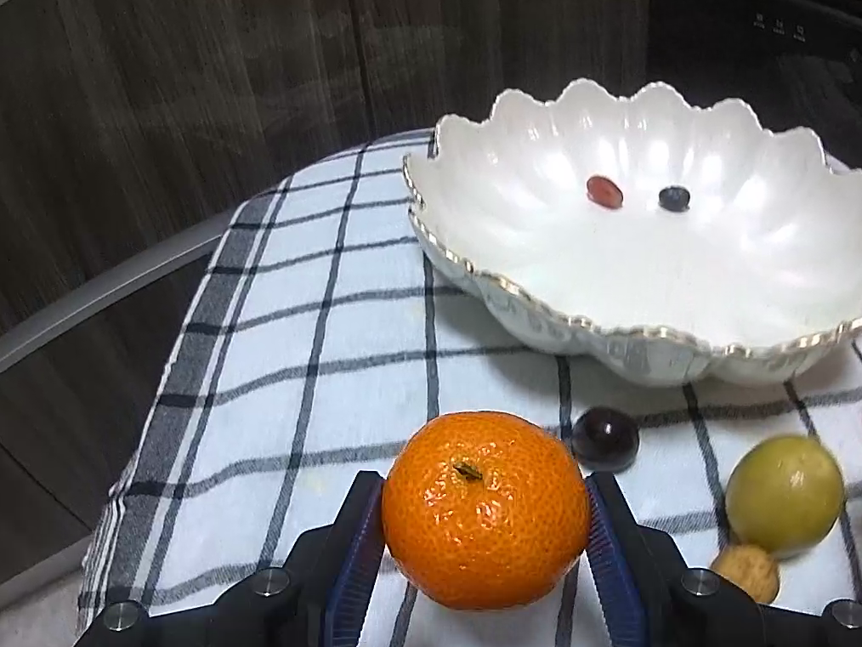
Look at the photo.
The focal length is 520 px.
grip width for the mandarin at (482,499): 4.3 centimetres
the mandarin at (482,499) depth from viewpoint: 9.6 centimetres
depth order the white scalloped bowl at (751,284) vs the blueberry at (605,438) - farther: The white scalloped bowl
